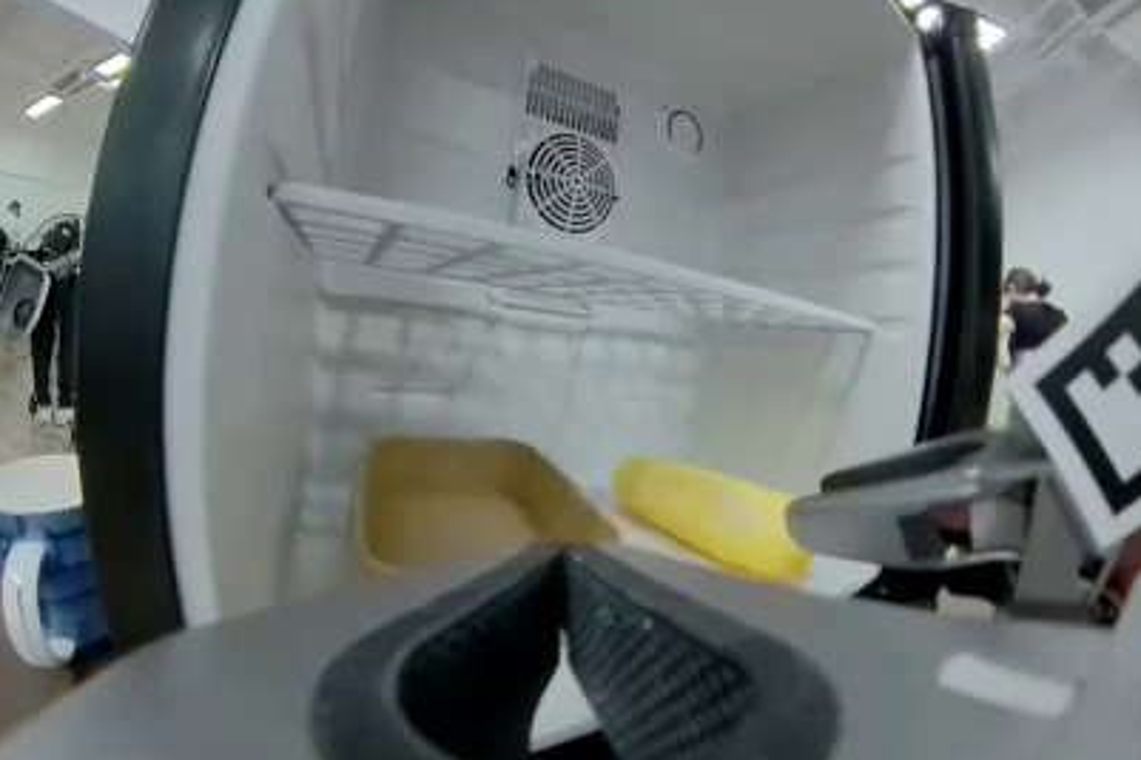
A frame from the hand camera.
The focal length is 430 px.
Q1. gripper aperture needed for the fan grille at 570,177? Answer in inches.
A1. Looks like 3 in.

